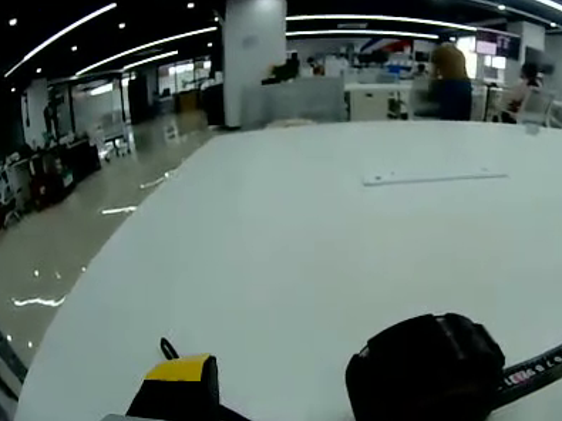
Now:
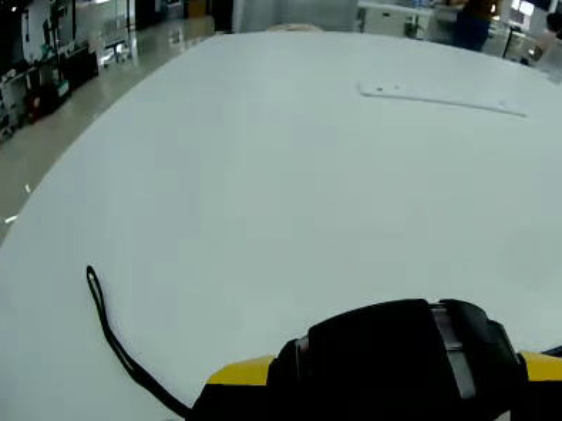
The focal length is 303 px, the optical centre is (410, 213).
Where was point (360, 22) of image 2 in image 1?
[347, 105]
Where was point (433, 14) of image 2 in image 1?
[412, 87]
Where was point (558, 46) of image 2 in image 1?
[533, 93]
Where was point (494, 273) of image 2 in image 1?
[496, 314]
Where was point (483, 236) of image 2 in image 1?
[483, 288]
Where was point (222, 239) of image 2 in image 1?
[277, 318]
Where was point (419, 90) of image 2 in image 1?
[413, 172]
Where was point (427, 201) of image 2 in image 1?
[435, 268]
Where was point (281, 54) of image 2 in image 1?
[284, 153]
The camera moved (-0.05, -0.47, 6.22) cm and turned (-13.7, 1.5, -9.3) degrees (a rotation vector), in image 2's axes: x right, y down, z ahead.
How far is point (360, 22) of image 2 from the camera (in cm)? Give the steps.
Same point in image 1: (347, 105)
Lens distortion: too large to triangulate
Depth ≈ 255.3 cm
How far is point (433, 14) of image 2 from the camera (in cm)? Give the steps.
Same point in image 1: (412, 87)
Lens distortion: too large to triangulate
Depth ≈ 268.1 cm
